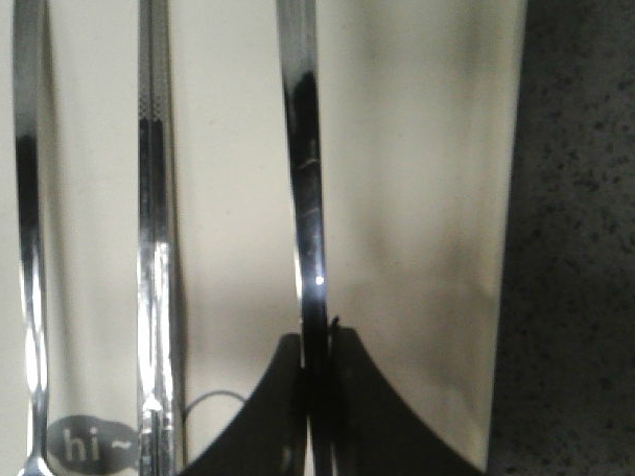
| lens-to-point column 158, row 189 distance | 0.149 m |
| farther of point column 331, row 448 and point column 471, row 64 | point column 471, row 64 |
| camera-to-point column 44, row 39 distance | 0.151 m |
